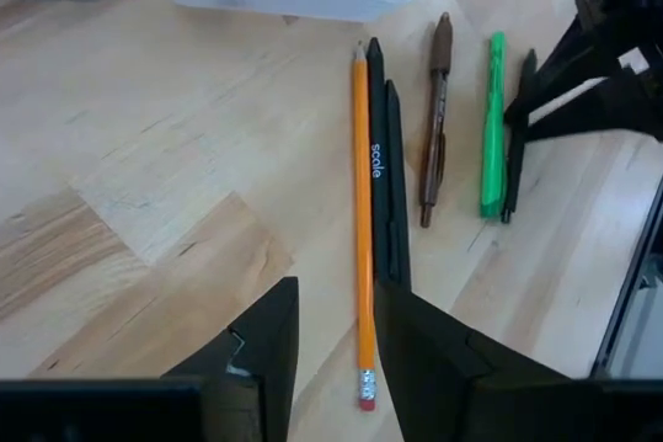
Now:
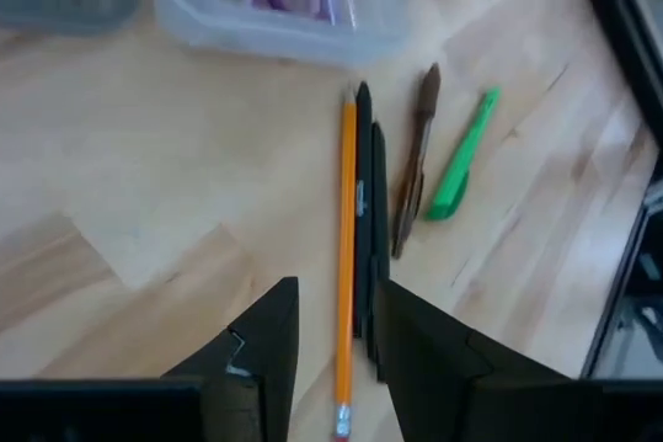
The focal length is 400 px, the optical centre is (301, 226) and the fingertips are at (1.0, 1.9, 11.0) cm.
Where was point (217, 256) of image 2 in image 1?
[232, 224]
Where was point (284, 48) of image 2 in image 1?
[286, 7]
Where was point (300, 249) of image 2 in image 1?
[316, 214]
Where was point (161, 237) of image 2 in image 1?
[173, 207]
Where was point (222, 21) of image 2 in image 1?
out of view
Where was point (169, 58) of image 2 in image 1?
[169, 22]
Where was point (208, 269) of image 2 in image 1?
[223, 238]
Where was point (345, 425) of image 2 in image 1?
[370, 388]
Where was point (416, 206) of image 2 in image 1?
[440, 171]
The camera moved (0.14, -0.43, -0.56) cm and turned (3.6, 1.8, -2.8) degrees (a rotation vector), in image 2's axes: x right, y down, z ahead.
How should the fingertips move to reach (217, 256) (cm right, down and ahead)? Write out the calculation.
Match in image 1: (232, 224)
Lens distortion: small, but the parallax is too slight for a reliable depth
Estimated depth ~ 17.5 cm
Right of the camera = (x - centre x) * depth / focal length = (217 - 301) * 17.5 / 400 = -3.7 cm
Down from the camera = (y - centre y) * depth / focal length = (256 - 226) * 17.5 / 400 = 1.3 cm
From the fingertips = (right, down, depth) - fingertips = (-3.7, 1.3, 17.5) - (1.0, 1.9, 11.0) = (-4.7, -0.6, 6.5) cm
Would closing now pinch that exact spot? no
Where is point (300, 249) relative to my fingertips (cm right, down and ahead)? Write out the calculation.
Match in image 1: (316, 214)
Lens distortion: small
Without the rotation = (316, 214) rotated by (-3.6, -1.8, 2.8) degrees = (303, 240)
Disparity in y = 240 - 249 = -9 px, too small to triangulate
Estimated depth ~ 19.8 cm
Right of the camera = (x - centre x) * depth / focal length = (300 - 301) * 19.8 / 400 = 0.0 cm
Down from the camera = (y - centre y) * depth / focal length = (249 - 226) * 19.8 / 400 = 1.1 cm
From the fingertips = (right, down, depth) - fingertips = (0.0, 1.1, 19.8) - (1.0, 1.9, 11.0) = (-1.0, -0.8, 8.8) cm
Would closing now pinch that exact spot? no
